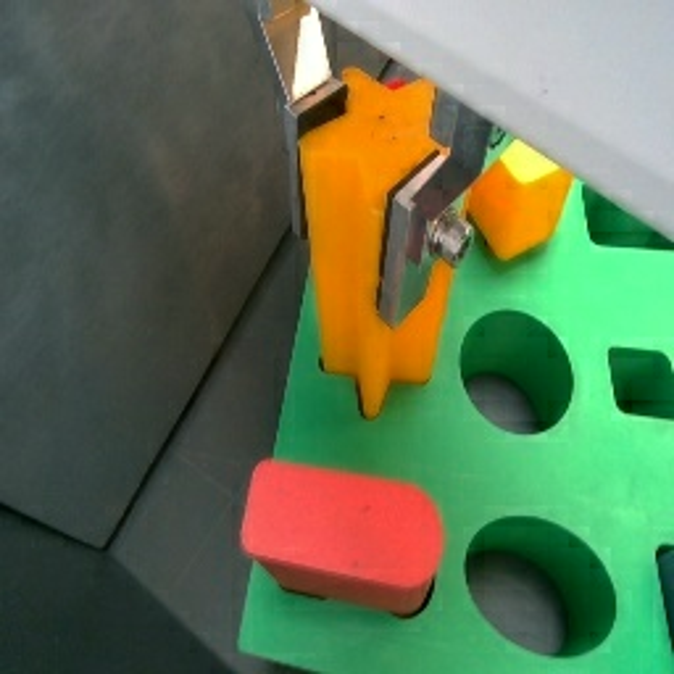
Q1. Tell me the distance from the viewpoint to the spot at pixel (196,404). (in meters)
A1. 0.270

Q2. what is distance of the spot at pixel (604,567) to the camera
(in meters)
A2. 0.161

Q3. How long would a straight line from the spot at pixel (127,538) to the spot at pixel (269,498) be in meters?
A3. 0.155

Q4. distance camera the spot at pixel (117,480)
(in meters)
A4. 0.239

